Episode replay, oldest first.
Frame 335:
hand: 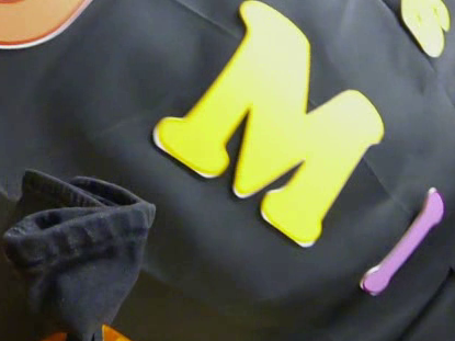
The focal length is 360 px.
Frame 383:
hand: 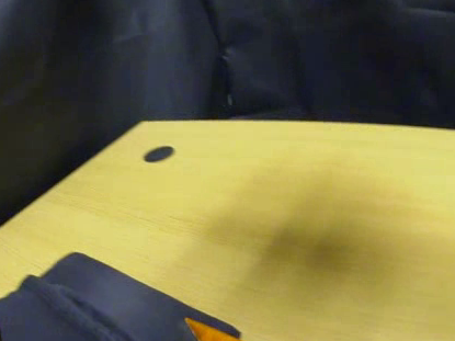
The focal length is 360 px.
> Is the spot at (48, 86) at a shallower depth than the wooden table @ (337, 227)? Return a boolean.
false
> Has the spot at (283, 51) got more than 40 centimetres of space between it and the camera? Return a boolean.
true
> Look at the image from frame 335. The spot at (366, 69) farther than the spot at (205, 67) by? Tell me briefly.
Roughly 13 centimetres farther from the camera.
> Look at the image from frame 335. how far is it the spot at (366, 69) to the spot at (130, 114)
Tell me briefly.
Somewhere around 41 centimetres.
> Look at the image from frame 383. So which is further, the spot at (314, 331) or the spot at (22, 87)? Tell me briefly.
The spot at (22, 87).
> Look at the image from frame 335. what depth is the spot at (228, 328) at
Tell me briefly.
Close to 54 centimetres.
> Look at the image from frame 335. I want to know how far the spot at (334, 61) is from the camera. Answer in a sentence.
I'd estimate 51 centimetres.
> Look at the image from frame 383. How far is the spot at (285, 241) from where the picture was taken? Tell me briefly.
Depth: 36 centimetres.
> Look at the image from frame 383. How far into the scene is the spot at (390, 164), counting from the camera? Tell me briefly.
Around 47 centimetres.
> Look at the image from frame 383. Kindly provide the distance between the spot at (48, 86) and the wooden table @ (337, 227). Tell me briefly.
About 44 centimetres, straight-line.
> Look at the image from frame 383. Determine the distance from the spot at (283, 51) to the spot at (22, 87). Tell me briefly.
Roughly 54 centimetres in a straight line.
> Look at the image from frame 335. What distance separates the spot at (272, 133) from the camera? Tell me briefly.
Somewhere near 48 centimetres.
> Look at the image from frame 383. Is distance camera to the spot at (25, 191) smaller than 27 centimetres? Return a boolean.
false
